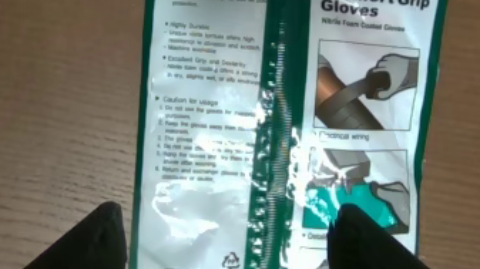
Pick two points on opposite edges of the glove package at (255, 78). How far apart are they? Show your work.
True span ≈ 13.4 cm
Edges: (143, 70), (433, 91)
Span in the image = √((433 - 143)² + (91 - 70)²) = 291 px
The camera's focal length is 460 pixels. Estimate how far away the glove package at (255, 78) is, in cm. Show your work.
Distance from the camera = focal length × true span / span in the image = 460 × 13.4 / 291 = 21.2 cm
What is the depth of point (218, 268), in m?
0.21
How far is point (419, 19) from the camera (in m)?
0.21
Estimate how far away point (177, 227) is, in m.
0.21
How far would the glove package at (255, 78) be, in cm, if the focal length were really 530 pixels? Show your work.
Distance from the camera = focal length × true span / span in the image = 530 × 13.4 / 291 = 24.4 cm
